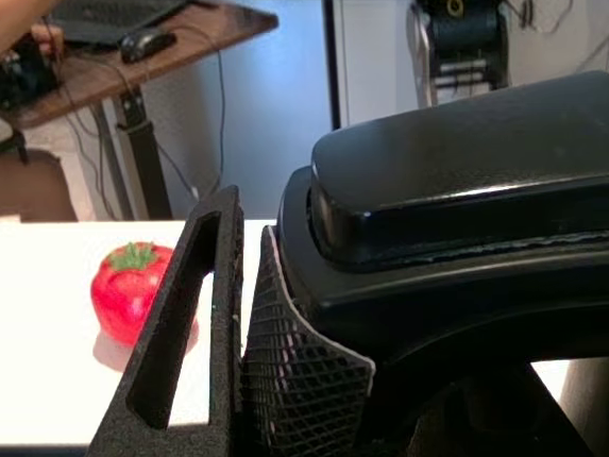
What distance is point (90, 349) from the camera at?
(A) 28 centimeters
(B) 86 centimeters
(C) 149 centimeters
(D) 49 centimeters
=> D
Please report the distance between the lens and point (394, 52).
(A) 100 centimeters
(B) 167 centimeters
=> B
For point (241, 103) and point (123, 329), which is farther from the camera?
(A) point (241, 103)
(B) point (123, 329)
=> A
